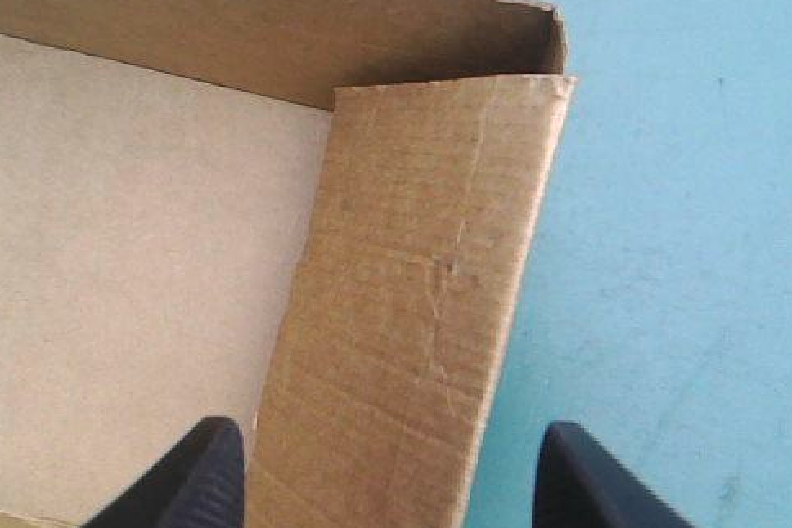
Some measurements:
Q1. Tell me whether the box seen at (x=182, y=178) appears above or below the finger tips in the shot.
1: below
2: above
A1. 2: above

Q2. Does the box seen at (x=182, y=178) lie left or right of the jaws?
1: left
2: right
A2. 1: left

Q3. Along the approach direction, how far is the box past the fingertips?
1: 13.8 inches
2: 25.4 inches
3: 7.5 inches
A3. 3: 7.5 inches

